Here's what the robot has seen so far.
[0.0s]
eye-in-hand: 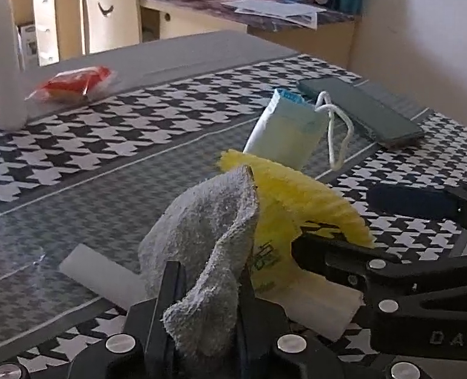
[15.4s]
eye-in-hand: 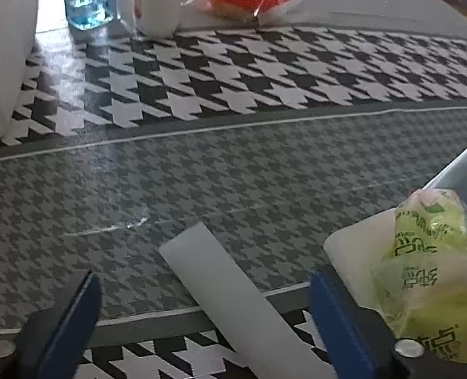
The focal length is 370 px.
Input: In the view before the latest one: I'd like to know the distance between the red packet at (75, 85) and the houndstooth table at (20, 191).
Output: about 16.0 centimeters
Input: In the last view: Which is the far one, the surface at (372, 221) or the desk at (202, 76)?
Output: the desk at (202, 76)
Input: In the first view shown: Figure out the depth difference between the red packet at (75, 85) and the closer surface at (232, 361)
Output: about 27.7 centimeters
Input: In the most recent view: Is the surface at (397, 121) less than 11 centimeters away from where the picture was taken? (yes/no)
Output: no
